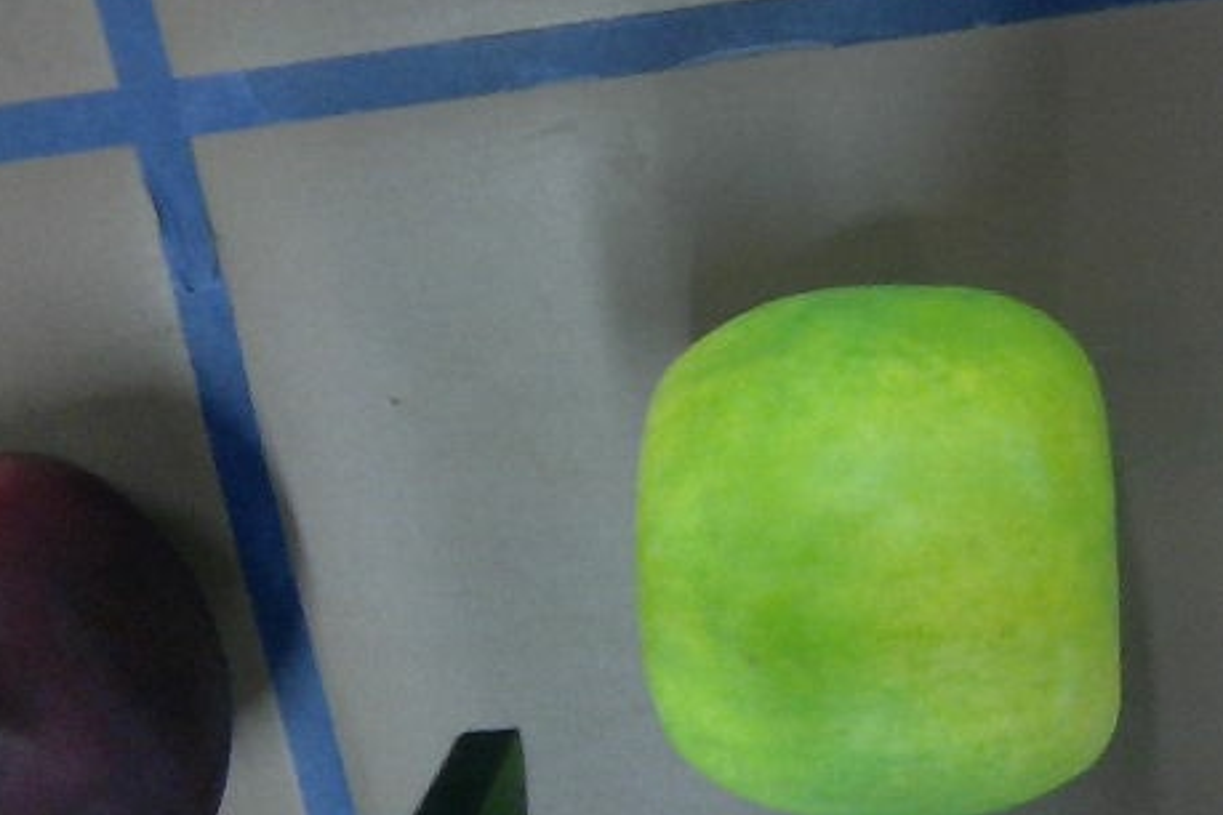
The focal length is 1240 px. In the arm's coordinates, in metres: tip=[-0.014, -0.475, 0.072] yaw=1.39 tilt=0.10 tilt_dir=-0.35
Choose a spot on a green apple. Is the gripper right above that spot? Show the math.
Green apple: pixel (877, 552)
Going straight down, the gripper lands at: (894, 750)
Offset right in the image ≈ -0.002 m
Offset up in the image ≈ 0.027 m
Image right, in the arm's axes = (cos(yaw), sin(yaw)) = (cos(1.39), sin(1.39)) = (0.180, 0.984)
Image up, in the arm's axes = (-sin(yaw), cos(yaw)) = (-0.984, 0.180)
Move = offset right * image right + offset up * image up = -0.002 * (0.180, 0.984) + 0.027 * (-0.984, 0.180) = (-0.027, 0.003) m
Target = tip + move = (-0.014, -0.475) + (-0.027, 0.003) = (-0.041, -0.472) m
Distance to move = sqrt((-0.027)^2 + 0.003^2) = 0.027 m
Lined up (within 0.02 m)? 0.027 >= 0.02, so no
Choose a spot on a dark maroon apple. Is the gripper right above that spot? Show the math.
Dark maroon apple: pixel (57, 693)
Going straight down, the gripper lands at: (894, 750)
Offset right in the image ≈ -0.127 m
Offset up in the image ≈ -0.004 m
Image right, in the arm's axes = (cos(yaw), sin(yaw)) = (cos(1.39), sin(1.39)) = (0.180, 0.984)
Image up, in the arm's axes = (-sin(yaw), cos(yaw)) = (-0.984, 0.180)
Move = offset right * image right + offset up * image up = -0.127 * (0.180, 0.984) + (-0.004) * (-0.984, 0.180) = (-0.019, -0.126) m
Target = tip + move = (-0.014, -0.475) + (-0.019, -0.126) = (-0.033, -0.601) m
Distance to move = sqrt((-0.019)^2 + (-0.126)^2) = 0.127 m
Lined up (within 0.02 m)? 0.127 >= 0.02, so no
